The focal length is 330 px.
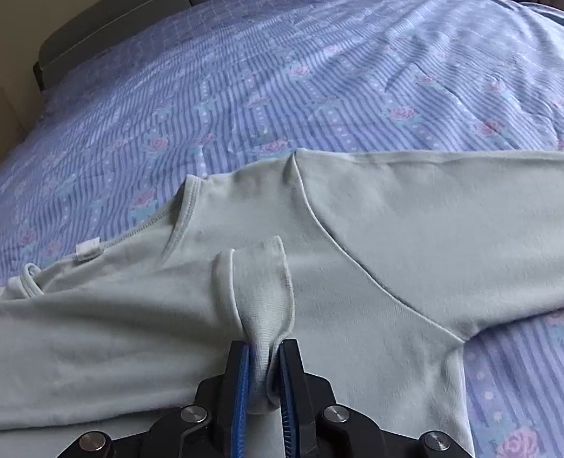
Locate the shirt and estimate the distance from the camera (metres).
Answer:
[365,266], 0.152 metres

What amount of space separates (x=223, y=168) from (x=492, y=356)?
0.205 meters

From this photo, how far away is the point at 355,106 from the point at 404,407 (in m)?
0.220

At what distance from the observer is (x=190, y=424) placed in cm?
6.9

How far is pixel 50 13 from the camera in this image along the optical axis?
4.362 ft

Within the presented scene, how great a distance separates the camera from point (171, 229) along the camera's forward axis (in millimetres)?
205

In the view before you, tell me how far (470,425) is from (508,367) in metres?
0.030

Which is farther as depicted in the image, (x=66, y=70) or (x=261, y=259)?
(x=66, y=70)

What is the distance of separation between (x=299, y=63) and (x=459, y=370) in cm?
33.7

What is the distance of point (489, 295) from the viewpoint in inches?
4.97

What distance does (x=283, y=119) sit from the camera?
0.260 m

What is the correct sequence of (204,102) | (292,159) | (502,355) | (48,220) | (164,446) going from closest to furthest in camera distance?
(164,446) < (502,355) < (292,159) < (48,220) < (204,102)

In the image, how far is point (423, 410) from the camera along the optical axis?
10.6 cm

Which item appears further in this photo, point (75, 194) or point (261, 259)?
point (75, 194)

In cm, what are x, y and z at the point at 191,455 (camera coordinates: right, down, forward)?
(-2.0, 5.1, 6.1)

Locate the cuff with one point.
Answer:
(260, 288)

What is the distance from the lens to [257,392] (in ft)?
0.365

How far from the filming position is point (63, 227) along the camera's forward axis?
0.260 m

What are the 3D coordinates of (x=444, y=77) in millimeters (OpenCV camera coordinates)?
(153, -146, 264)
